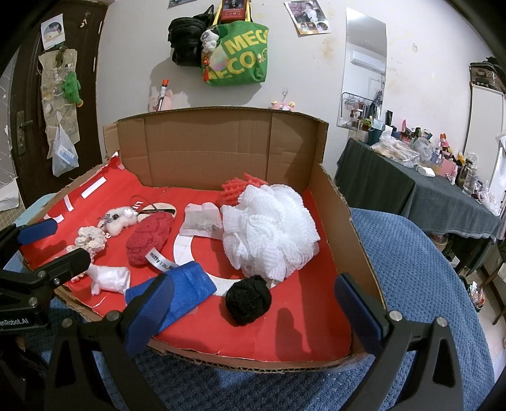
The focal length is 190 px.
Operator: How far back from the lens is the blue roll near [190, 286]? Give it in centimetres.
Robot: Depth: 14.9 centimetres.
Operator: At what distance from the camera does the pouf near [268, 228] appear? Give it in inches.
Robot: It's 6.1 inches away.
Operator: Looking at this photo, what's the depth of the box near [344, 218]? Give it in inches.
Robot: Roughly 6.0 inches from the viewpoint.
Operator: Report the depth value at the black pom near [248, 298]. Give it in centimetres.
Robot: Roughly 13.1 centimetres.
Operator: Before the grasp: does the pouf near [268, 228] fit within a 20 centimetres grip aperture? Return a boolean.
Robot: True
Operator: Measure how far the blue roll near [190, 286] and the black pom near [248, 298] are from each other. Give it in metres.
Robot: I get 0.053 metres.
